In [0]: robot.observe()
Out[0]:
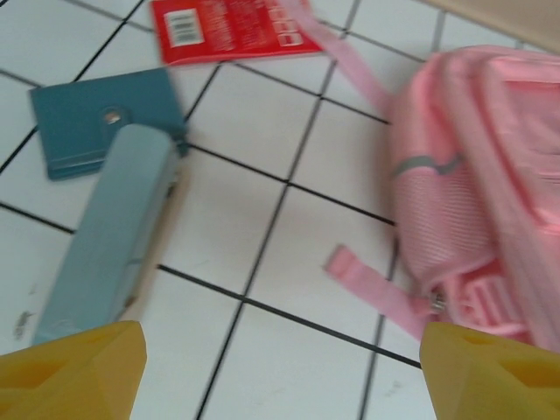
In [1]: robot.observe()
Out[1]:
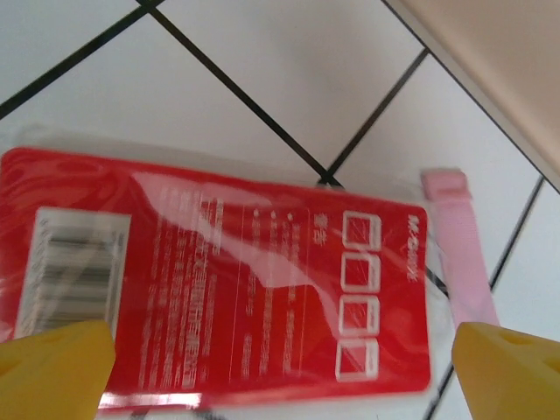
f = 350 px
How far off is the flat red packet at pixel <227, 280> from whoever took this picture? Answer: 12 cm
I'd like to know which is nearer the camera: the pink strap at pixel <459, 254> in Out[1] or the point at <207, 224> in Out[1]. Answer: the point at <207, 224> in Out[1]
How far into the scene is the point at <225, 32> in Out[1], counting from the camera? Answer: 14 cm
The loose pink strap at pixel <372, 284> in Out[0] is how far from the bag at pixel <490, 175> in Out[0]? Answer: 11 cm
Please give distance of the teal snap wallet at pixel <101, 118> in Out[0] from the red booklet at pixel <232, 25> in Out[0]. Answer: 16 cm
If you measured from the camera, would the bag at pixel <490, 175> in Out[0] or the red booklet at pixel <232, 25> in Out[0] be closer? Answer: the bag
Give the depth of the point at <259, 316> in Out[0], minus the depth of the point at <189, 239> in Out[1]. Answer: 12 cm
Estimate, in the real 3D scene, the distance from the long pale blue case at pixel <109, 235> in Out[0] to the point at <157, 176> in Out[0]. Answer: 4 cm
